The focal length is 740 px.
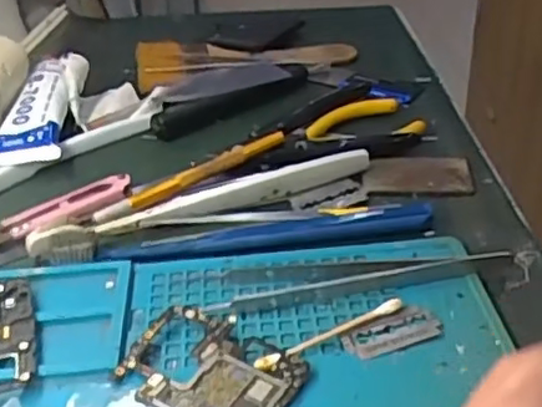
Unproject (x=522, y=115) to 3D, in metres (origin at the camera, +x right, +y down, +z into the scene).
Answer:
(0.405, -0.142, 1.173)

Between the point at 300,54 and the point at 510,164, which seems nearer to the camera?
the point at 300,54

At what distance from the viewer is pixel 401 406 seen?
280 mm

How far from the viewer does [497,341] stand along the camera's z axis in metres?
0.30

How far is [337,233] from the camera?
14.37 inches

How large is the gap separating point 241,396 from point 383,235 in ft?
0.40

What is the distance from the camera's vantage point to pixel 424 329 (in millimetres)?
309

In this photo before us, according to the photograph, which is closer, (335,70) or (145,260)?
(145,260)

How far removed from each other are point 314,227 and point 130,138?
0.15 meters

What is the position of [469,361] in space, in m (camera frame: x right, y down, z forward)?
(0.079, 0.063, 0.296)

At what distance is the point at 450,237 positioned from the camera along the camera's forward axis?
0.36 m

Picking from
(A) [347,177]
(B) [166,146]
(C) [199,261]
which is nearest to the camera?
(C) [199,261]

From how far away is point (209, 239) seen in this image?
365 mm

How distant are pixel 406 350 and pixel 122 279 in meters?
0.13

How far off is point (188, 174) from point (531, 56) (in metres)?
0.87

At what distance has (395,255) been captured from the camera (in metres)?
0.36

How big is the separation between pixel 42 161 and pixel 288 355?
20.0 centimetres

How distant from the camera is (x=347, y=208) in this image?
0.39 m

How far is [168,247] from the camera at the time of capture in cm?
36.4

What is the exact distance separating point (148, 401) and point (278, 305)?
0.07 metres

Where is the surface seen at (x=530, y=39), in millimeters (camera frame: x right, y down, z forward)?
(398, -252, 1114)

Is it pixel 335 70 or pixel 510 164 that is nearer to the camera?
pixel 335 70

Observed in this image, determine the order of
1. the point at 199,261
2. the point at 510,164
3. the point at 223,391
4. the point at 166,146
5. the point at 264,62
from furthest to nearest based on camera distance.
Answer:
the point at 510,164, the point at 264,62, the point at 166,146, the point at 199,261, the point at 223,391
